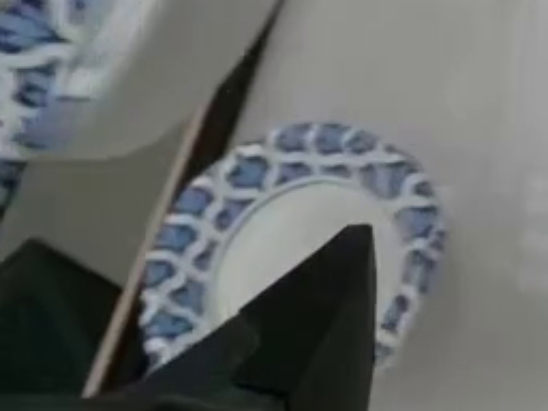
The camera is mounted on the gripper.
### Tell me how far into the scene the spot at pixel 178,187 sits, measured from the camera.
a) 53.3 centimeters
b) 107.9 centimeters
a

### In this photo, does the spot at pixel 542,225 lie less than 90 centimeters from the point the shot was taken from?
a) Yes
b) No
a

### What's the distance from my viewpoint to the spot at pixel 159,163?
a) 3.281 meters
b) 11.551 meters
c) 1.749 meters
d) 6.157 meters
c

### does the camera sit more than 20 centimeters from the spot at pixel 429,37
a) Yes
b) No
a

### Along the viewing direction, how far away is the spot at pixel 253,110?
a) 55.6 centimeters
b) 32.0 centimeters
a

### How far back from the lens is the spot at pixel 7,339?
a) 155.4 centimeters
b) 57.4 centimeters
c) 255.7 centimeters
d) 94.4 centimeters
d

